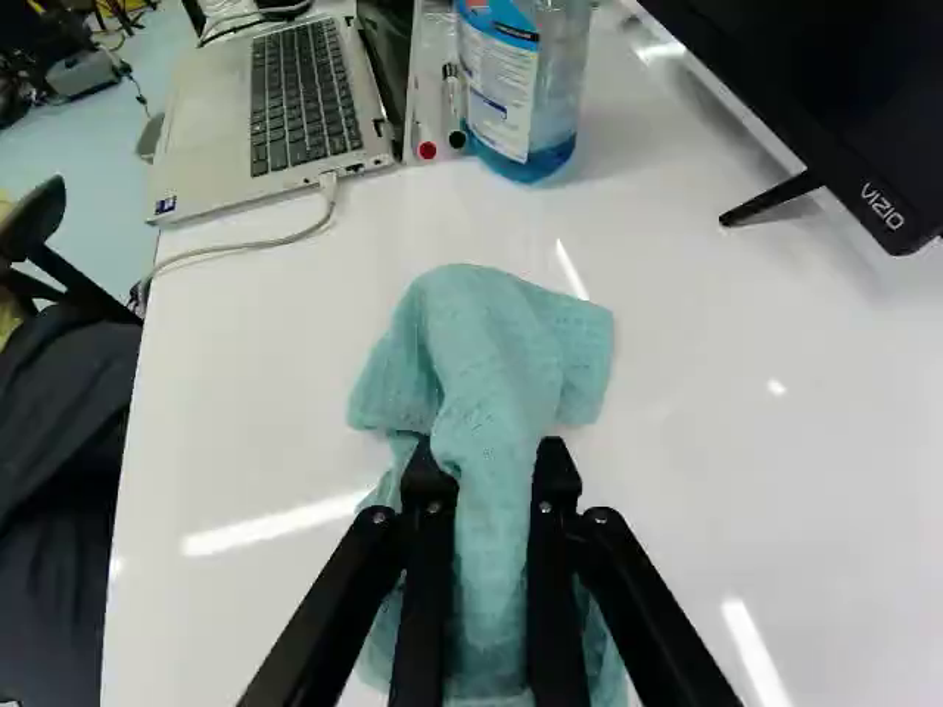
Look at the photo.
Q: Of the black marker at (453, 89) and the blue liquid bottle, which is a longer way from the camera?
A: the black marker
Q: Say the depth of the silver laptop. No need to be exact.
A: 14 in
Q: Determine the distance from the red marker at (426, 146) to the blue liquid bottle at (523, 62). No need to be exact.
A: 5 in
